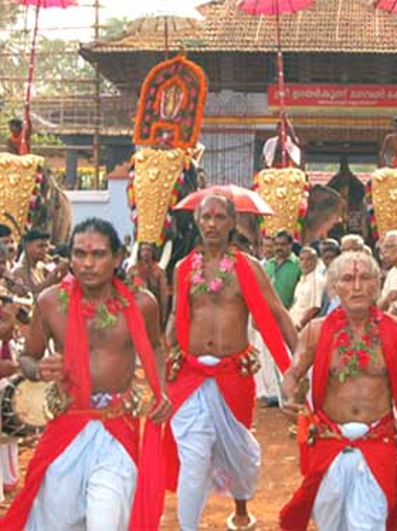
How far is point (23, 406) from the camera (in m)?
5.824
